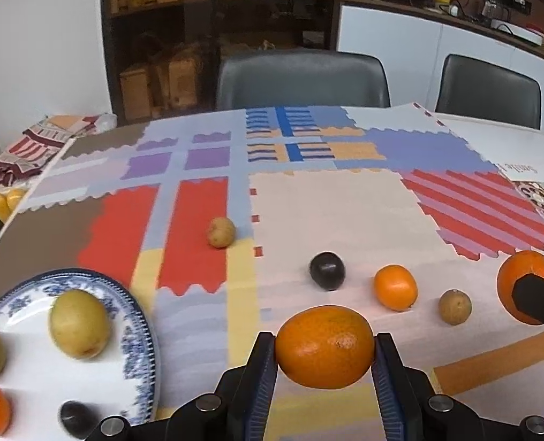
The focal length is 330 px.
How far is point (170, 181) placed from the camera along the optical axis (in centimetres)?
40.0

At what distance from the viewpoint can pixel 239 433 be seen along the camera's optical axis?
67mm

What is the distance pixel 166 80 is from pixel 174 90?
0.06 m

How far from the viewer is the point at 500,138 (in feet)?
1.85

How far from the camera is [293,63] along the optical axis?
633mm

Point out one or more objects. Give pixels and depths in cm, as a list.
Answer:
- blue-and-white plate (143,350): 20.1 cm
- patchwork cloth (328,195): 36.3 cm
- dark plum (76,418): 14.8 cm

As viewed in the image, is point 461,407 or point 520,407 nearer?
point 461,407

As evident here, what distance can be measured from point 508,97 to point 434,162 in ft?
2.00

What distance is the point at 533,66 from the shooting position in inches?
39.59

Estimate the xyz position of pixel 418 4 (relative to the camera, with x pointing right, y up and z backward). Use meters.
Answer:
(0.624, 1.045, -1.188)

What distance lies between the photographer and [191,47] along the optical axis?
115.2cm

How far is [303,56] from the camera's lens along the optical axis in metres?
0.63

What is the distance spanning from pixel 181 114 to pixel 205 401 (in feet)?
4.38

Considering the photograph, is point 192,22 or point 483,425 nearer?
point 483,425

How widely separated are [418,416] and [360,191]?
32.4 cm

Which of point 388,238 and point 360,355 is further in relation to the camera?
point 388,238

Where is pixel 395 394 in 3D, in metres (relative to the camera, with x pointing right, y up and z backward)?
(0.032, -0.046, -0.074)

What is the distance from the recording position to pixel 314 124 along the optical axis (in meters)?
0.54
